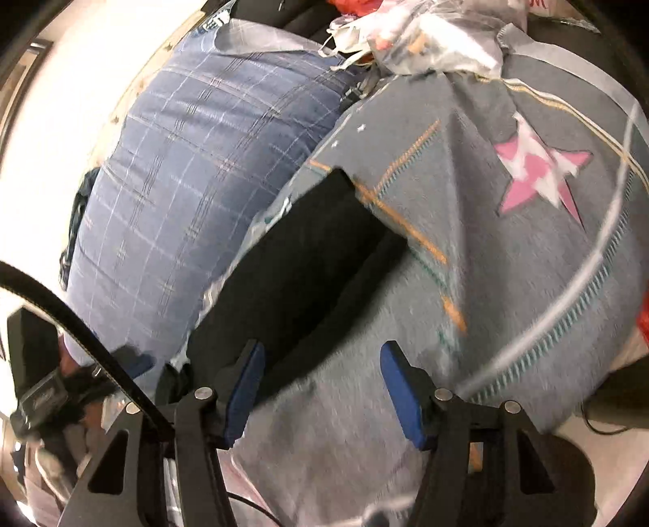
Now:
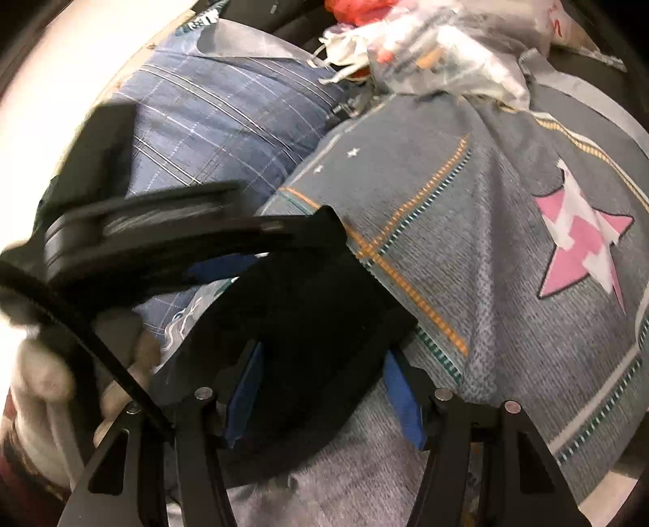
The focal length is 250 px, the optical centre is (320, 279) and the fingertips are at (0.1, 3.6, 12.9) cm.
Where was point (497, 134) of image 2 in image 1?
[471, 101]
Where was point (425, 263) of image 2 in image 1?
[411, 200]
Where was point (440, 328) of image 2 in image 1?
[424, 244]
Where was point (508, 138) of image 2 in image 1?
[479, 102]
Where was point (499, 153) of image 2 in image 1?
[468, 115]
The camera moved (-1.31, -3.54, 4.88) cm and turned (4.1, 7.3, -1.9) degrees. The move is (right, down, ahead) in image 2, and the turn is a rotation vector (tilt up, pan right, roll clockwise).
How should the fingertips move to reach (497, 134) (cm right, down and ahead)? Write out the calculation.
In image 1: (471, 101)
Lens distortion: significant, but it mostly cancels in the depth
Corrected for the turn = (471, 101) rotated by (-4.1, -7.3, 1.9) degrees = (430, 141)
Parallax in x = 430 − 497 = -67 px
Pixels from centre = 430 − 320 = 110 px
Depth = (focal length × move right − pixels from centre × move ahead) / parallax = (250 × (-1.31) − 110 × 4.88) / (-67) = (-327.5 − 536.8) / (-67) = -864.3 / (-67) = 12.9 cm
Right of the camera ≈ 13.5 cm
Down from the camera ≈ -11.0 cm
Offset = (right, down, depth) − fingertips = (13.5, -11.0, 12.9) − (0.1, 3.6, 12.9) = (13.4, -14.6, 0.0) cm
If I closed now, would that point be between the fingertips? no
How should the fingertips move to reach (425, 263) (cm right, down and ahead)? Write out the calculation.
In image 1: (411, 200)
Lens distortion: small
Corrected for the turn = (411, 200) rotated by (-4.1, -7.3, 1.9) degrees = (377, 224)
Parallax in x = 377 − 425 = -48 px
Pixels from centre = 377 − 320 = 57 px
Depth = (focal length × move right − pixels from centre × move ahead) / parallax = (250 × (-1.31) − 57 × 4.88) / (-48) = (-327.5 − 278.16) / (-48) = -605.66 / (-48) = 12.6 cm
Right of the camera ≈ 5.7 cm
Down from the camera ≈ -0.9 cm
Offset = (right, down, depth) − fingertips = (5.7, -0.9, 12.6) − (0.1, 3.6, 12.9) = (5.6, -4.5, -0.3) cm
If I closed now, would that point be between the fingertips? no
